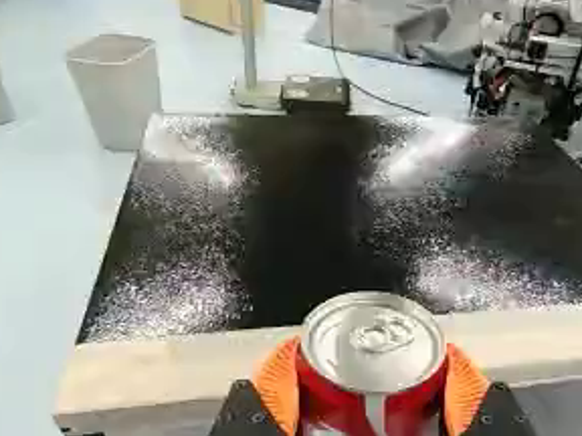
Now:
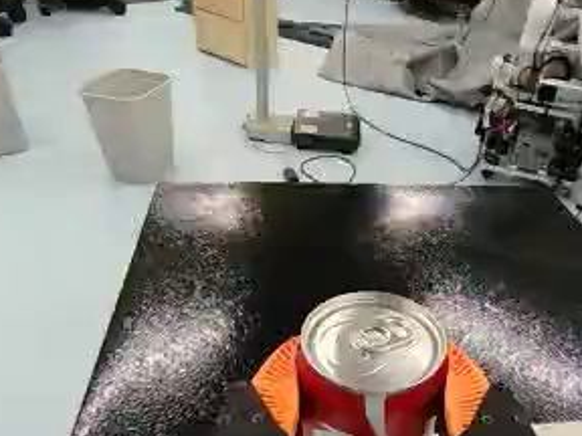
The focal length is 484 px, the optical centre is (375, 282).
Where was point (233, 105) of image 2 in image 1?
[220, 72]
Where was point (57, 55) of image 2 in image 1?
[39, 23]
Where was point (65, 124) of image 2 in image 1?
[51, 94]
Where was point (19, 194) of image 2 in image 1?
[9, 164]
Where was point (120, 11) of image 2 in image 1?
out of view
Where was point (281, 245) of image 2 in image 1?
[273, 169]
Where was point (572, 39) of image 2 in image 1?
out of view
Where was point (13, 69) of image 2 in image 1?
out of view
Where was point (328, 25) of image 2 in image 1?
out of view
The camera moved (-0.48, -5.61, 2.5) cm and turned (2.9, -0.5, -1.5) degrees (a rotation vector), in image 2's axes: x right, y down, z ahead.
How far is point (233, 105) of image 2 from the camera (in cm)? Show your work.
Match in image 1: (220, 72)
Lens distortion: small
With the camera's turn undone = (220, 72) rotated by (-2.9, 0.5, 1.5) degrees = (233, 97)
Disparity in y = 97 − 105 = -8 px, too small to triangulate
Depth ≈ 283.3 cm
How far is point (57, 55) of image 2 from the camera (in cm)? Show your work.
Match in image 1: (39, 23)
Lens distortion: small
With the camera's turn undone = (39, 23) rotated by (-2.9, 0.5, 1.5) degrees = (60, 47)
Disparity in y = 47 − 55 = -8 px, too small to triangulate
Depth ≈ 314.8 cm
